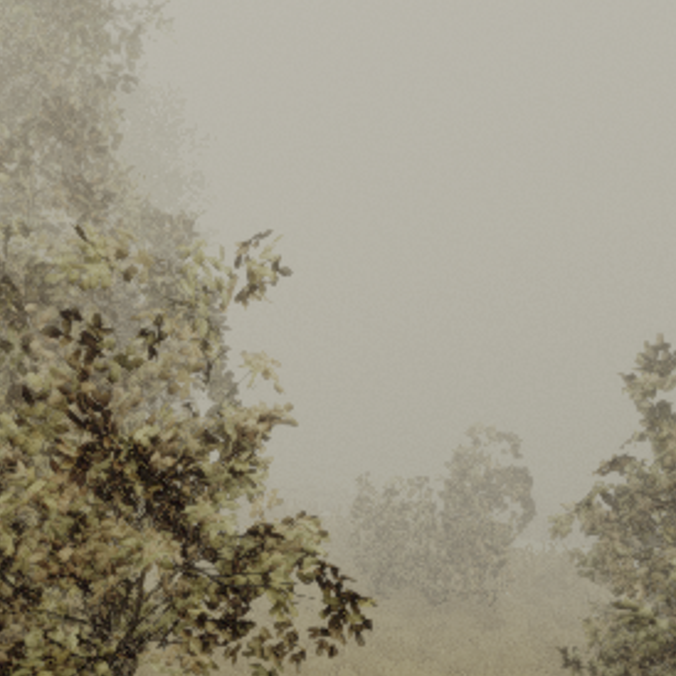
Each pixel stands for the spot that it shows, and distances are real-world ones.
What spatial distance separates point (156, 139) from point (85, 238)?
2523 centimetres

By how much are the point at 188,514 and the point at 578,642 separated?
14772 millimetres

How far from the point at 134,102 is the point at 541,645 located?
1883 centimetres

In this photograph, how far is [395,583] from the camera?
17894mm

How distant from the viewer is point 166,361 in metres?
3.66

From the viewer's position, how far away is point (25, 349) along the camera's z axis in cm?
381

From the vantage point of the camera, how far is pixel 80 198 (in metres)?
7.59

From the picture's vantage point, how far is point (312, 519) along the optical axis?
3.95 m

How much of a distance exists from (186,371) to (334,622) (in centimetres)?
135

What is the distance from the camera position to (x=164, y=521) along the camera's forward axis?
349 centimetres

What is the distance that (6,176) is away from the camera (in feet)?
24.5

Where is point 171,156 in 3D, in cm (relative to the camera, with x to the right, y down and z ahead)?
(-522, -529, 2547)

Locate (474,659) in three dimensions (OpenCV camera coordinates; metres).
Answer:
(2.31, 5.49, 12.76)

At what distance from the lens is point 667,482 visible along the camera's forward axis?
7019 mm

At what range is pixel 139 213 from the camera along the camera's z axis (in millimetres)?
10955

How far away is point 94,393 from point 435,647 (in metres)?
12.3

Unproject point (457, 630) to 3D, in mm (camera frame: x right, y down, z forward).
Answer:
(2414, 5976, 15370)

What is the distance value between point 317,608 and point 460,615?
3.15 metres
